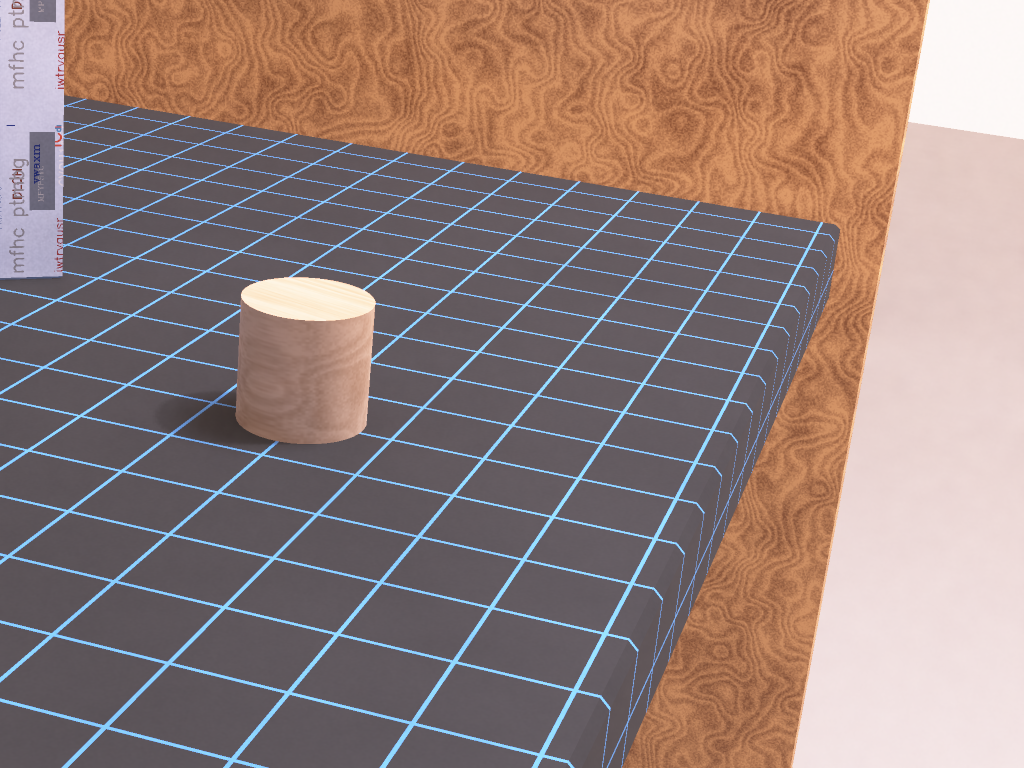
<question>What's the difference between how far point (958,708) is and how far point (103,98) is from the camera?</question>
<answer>97.2 cm</answer>
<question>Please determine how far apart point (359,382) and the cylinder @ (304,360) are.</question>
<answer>1.6 cm</answer>
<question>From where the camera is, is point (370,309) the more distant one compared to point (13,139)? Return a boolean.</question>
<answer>false</answer>
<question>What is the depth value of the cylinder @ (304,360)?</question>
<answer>39.6 cm</answer>
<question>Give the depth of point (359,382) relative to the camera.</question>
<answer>40.6 cm</answer>
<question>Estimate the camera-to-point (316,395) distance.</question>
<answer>40.0 cm</answer>
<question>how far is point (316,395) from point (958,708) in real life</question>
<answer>154.9 cm</answer>
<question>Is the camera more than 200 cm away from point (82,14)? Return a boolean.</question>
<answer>false</answer>
